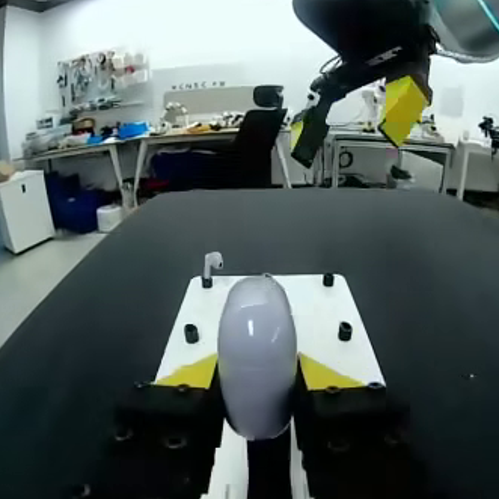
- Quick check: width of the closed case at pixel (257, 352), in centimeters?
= 2.2
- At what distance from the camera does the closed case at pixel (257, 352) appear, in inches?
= 3.2
